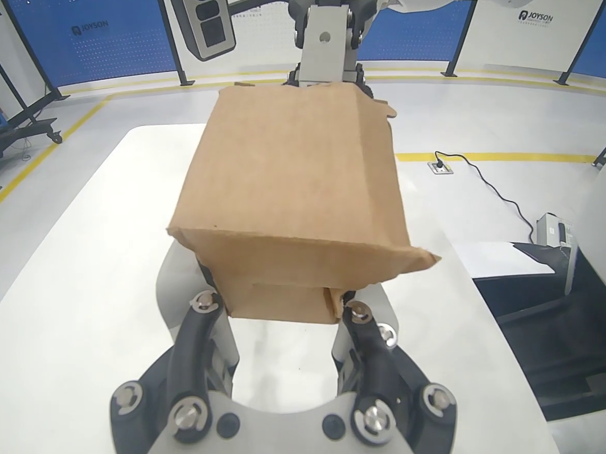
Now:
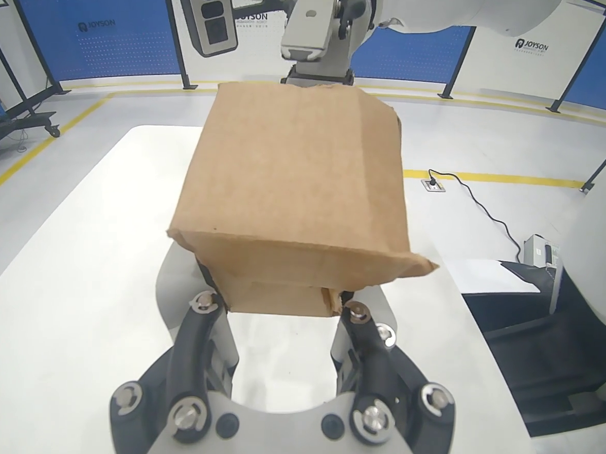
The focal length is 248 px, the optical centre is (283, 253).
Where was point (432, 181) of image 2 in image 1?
[439, 163]
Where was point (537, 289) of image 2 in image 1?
[552, 270]
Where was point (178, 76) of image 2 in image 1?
[175, 73]
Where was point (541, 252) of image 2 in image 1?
[555, 231]
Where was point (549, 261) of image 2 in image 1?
[563, 240]
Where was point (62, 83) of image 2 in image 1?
[60, 88]
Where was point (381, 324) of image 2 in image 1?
[382, 324]
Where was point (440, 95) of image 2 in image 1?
[443, 73]
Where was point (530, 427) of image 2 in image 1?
[547, 410]
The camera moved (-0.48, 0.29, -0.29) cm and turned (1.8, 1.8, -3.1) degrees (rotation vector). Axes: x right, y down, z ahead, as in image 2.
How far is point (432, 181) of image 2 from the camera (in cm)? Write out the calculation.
Match in image 1: (439, 163)
Lens distortion: small
Corrected for the turn = (439, 163) rotated by (-1.8, -1.8, 3.1) degrees = (431, 181)
Parallax in x = 431 - 432 = -1 px, too small to triangulate
Estimated depth ~ 156.9 cm
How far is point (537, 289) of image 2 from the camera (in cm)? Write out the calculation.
Match in image 1: (552, 270)
Lens distortion: too large to triangulate
Estimated depth ~ 59.4 cm
